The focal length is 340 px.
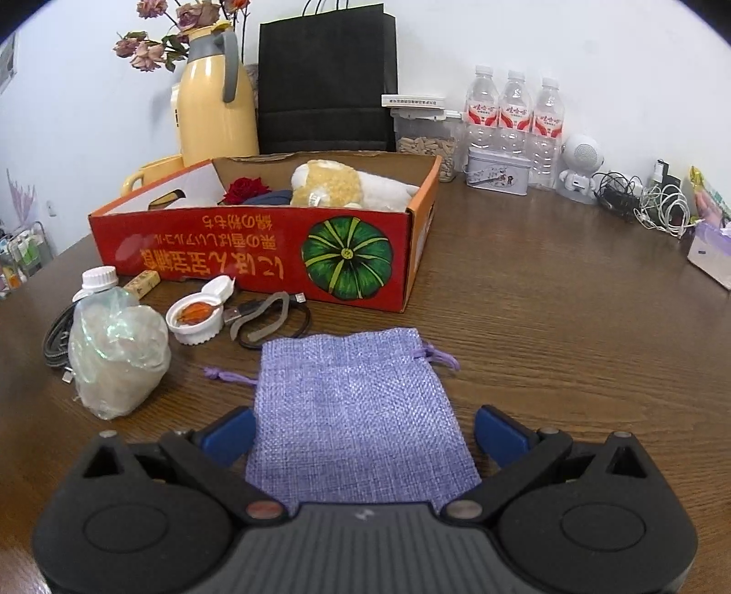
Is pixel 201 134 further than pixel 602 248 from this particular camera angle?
Yes

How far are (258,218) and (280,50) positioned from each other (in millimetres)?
521

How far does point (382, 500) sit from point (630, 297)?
0.966ft

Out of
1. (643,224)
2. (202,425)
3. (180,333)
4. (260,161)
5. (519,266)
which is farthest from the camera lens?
(643,224)

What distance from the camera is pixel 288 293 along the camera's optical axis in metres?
0.24

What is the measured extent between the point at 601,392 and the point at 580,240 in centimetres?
27.3

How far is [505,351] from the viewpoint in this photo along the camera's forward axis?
198 millimetres

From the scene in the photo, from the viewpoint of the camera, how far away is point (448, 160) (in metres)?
0.50

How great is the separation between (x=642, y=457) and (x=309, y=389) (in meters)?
0.15

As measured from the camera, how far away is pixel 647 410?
0.15 m

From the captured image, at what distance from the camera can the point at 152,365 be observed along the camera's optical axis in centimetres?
15.1

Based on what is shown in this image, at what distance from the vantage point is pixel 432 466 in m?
0.13

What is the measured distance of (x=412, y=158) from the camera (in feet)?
1.18

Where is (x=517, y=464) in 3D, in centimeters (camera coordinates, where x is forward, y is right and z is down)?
(7.1, 3.6, 3.2)

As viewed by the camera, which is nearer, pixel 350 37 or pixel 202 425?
pixel 202 425

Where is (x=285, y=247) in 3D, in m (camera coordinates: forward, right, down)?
(0.215, -0.053, -0.054)

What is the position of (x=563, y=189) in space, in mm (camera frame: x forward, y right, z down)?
(534, 379, -269)

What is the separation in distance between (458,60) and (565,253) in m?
0.46

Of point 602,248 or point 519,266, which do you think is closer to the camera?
point 519,266

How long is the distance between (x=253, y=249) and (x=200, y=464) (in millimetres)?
181

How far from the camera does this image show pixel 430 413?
15.3 cm

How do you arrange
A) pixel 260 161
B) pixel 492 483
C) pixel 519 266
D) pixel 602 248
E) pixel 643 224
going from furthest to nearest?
pixel 643 224, pixel 260 161, pixel 602 248, pixel 519 266, pixel 492 483

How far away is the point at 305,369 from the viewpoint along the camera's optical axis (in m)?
0.18
